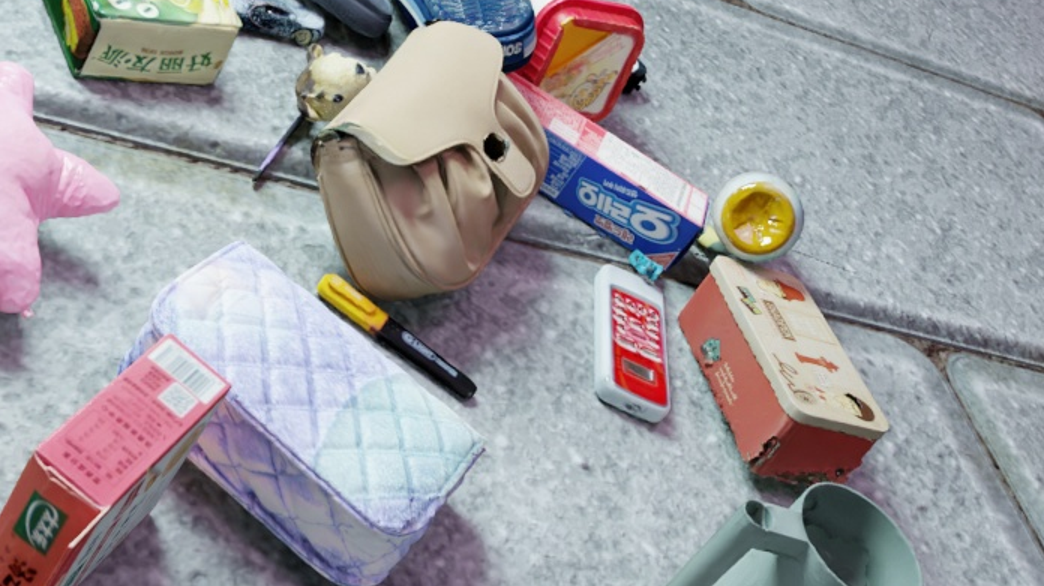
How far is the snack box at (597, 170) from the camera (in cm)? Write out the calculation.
Edges: (510, 76), (708, 203)
Physical span across the line of sight ≈ 18.9 cm
Span in the image = √((708 - 510)² + (203 - 76)²) = 235 px
Focal length ≈ 1380 px
Distance = focal length × physical span / span in the image = 1380 × 18.9 / 235 = 111.0 cm
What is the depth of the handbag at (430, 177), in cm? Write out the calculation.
Edges: (512, 81), (344, 265)
Physical span across the line of sight ≈ 17.1 cm
Span in the image = √((512 - 344)² + (265 - 81)²) = 249 px
Distance = focal length × physical span / span in the image = 1380 × 17.1 / 249 = 94.8 cm
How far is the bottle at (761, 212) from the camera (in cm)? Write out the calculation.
Edges: (707, 220), (804, 220)
Physical span across the line of sight ≈ 7.9 cm
Span in the image = 804 - 707 = 97 px
Distance = focal length × physical span / span in the image = 1380 × 7.9 / 97 = 112.4 cm
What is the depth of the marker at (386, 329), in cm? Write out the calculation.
Edges: (320, 280), (473, 396)
Physical span across the line of sight ≈ 12.5 cm
Span in the image = √((473 - 320)² + (396 - 280)²) = 192 px
Distance = focal length × physical span / span in the image = 1380 × 12.5 / 192 = 89.8 cm
